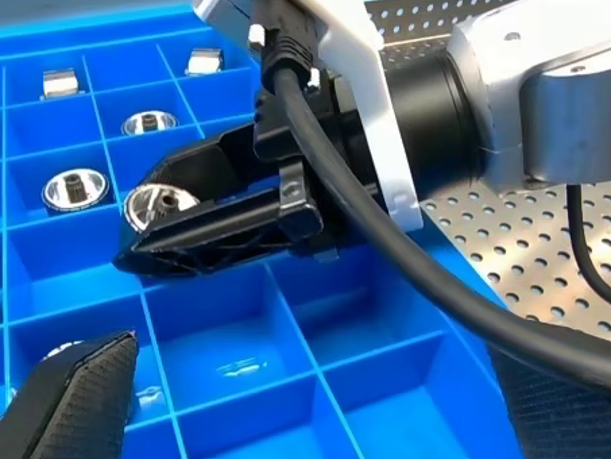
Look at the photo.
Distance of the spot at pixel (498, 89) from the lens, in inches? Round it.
6 inches
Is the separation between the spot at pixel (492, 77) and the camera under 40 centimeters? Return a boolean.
true
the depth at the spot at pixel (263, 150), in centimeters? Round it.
16 centimeters
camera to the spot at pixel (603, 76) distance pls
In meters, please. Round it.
0.15 meters
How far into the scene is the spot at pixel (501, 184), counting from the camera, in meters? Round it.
0.18 meters
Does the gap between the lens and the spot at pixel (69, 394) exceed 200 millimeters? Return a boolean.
false
